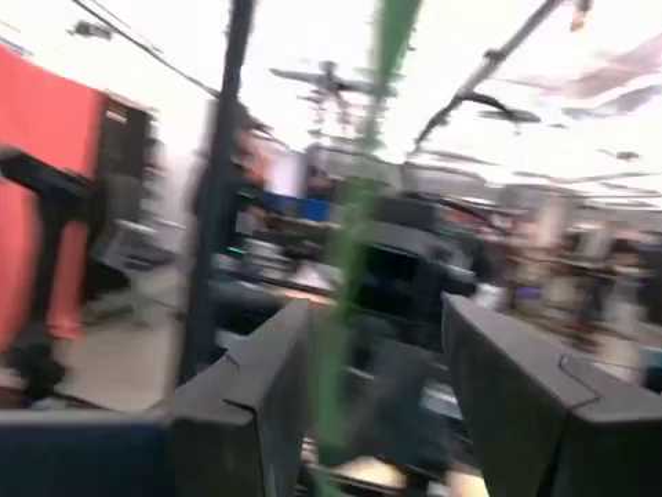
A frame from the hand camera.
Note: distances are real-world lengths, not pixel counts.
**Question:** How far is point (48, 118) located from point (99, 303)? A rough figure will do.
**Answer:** 1.5 meters

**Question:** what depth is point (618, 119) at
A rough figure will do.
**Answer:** 4.6 meters

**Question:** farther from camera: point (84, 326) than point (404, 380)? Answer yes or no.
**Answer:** yes

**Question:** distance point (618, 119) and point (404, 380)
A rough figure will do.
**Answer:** 5.5 meters

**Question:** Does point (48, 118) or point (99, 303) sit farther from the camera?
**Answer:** point (99, 303)

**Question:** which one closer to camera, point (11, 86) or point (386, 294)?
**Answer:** point (386, 294)

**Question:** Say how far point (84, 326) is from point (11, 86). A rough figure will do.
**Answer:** 1.8 meters

